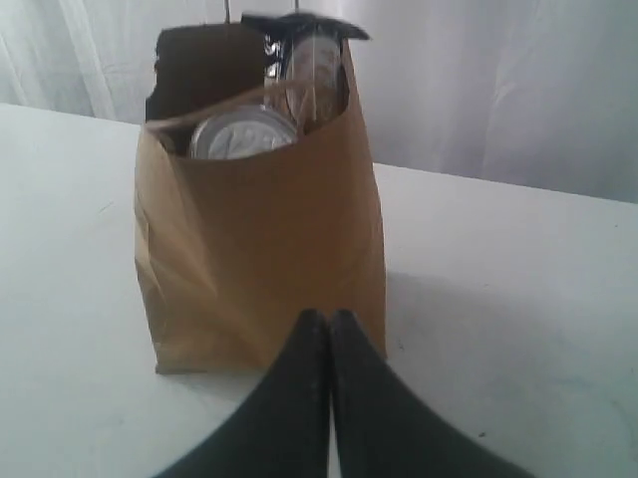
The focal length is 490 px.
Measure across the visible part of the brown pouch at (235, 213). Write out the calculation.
True size ≈ 18.0 cm
Edges: (137, 224), (378, 198)
Size in pixels = sqrt((378 - 137)^2 + (224 - 198)^2) = 242 px
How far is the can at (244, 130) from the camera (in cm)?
29.2
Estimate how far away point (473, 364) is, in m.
0.452
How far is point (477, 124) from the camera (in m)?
0.786
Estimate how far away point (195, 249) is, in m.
0.326
